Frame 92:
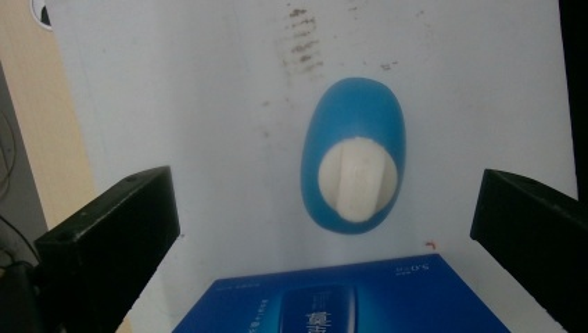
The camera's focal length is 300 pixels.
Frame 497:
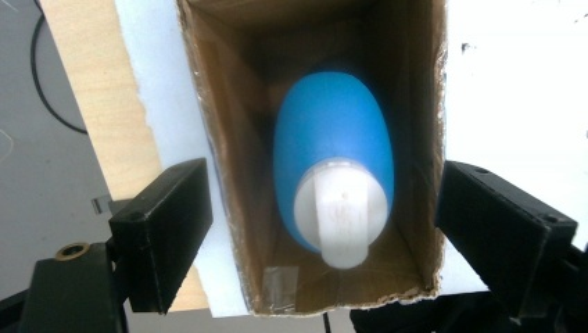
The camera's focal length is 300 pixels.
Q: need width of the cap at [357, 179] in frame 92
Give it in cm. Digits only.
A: 3.4
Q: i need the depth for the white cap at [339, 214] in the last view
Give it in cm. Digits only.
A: 9.9
